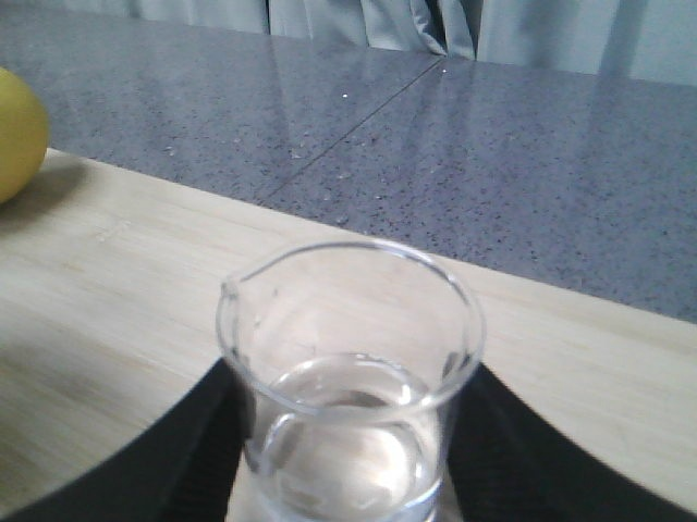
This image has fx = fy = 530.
viewer distance to the point at (x=436, y=319) = 11.9 cm
the point at (x=153, y=495) distance to camera = 6.7 cm
est. distance the point at (x=153, y=495) to the point at (x=436, y=319) = 6.9 cm
